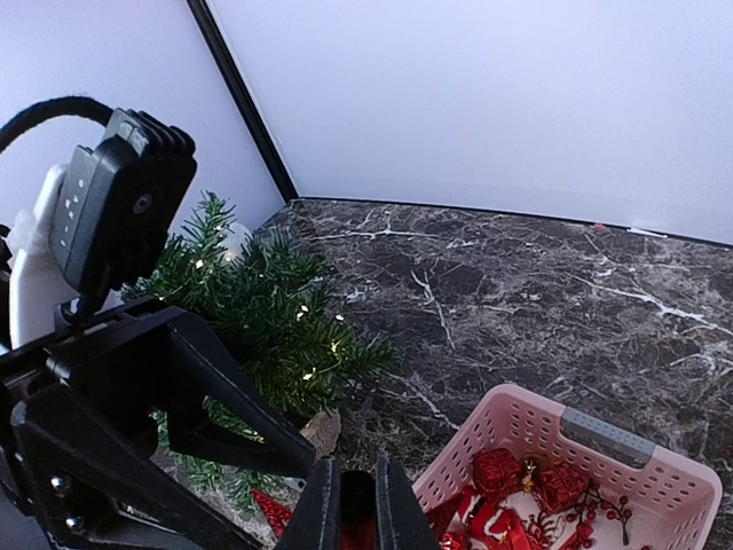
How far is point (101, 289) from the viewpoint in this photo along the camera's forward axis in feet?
0.36

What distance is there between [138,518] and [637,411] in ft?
1.33

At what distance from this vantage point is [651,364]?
0.33 m

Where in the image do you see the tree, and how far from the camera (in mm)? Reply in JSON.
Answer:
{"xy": [263, 304], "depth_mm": 288}

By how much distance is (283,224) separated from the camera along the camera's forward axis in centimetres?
87.4

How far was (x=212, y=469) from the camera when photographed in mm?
304

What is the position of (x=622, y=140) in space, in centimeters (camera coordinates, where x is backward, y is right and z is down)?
(-43.7, 37.1, -18.8)

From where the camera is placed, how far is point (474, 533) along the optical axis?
271 mm

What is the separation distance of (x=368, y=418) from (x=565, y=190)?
45.2cm

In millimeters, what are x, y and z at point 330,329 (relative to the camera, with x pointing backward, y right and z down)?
(-314, -21, 43)

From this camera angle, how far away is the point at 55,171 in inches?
3.50

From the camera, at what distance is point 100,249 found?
98mm

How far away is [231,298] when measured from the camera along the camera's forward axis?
0.27 meters

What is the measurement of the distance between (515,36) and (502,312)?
0.38m

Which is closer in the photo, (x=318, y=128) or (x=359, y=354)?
(x=359, y=354)

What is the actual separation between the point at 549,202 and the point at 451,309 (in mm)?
266

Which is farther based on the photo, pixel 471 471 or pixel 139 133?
pixel 471 471

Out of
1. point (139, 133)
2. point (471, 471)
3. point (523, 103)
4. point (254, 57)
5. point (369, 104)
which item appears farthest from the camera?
point (254, 57)
